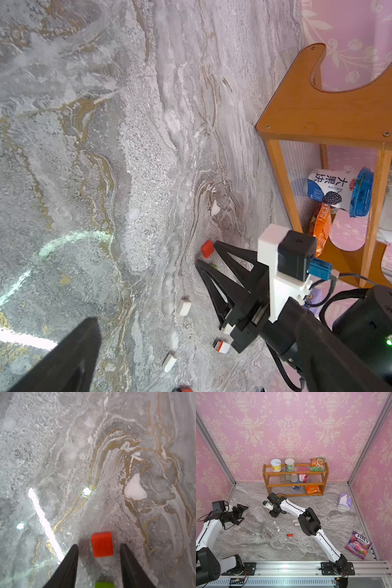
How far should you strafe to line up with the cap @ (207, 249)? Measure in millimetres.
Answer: right: 11
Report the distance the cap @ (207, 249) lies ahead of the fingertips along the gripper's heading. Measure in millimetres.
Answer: 187
